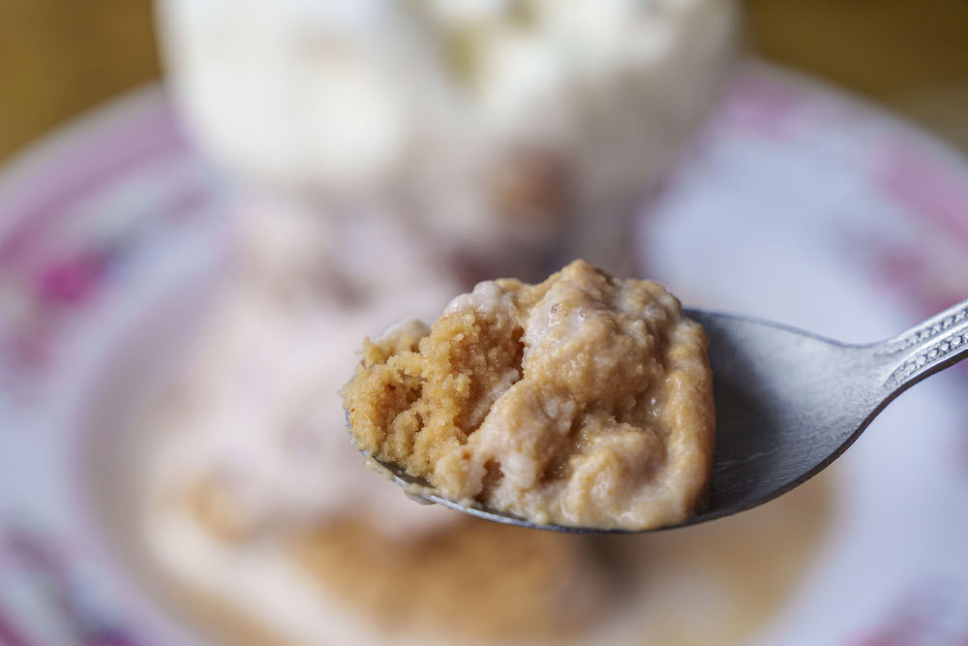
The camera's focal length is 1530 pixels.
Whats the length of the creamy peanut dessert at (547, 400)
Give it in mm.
40
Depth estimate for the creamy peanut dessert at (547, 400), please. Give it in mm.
166
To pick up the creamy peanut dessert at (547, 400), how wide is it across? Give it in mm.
27
